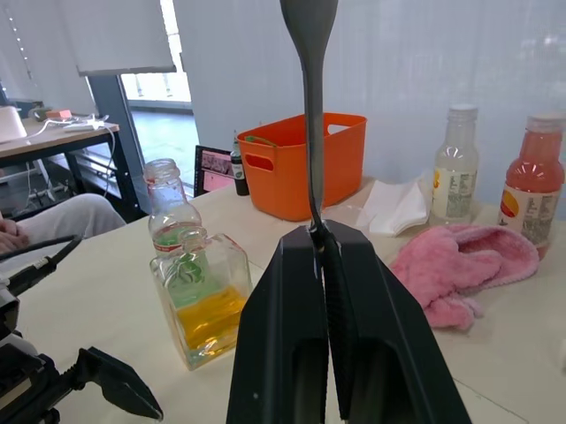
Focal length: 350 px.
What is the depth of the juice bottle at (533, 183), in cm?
43.6
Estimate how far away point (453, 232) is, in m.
0.474
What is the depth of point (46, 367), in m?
0.243
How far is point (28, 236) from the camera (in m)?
0.960
